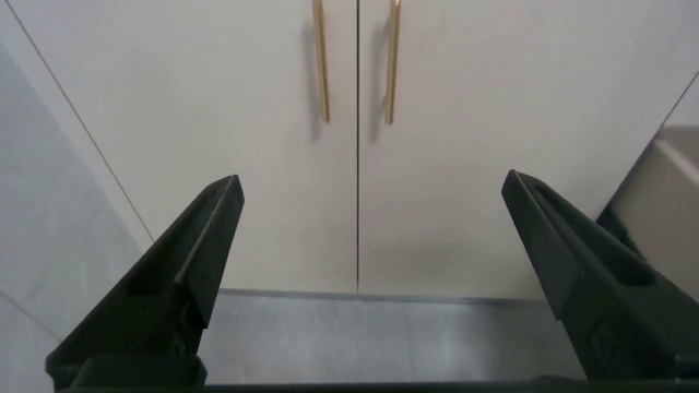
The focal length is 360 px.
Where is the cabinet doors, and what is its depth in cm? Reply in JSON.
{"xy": [470, 142], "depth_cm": 49.7}
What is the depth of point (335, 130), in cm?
49.2
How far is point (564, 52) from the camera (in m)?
0.404
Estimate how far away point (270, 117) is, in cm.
48.0
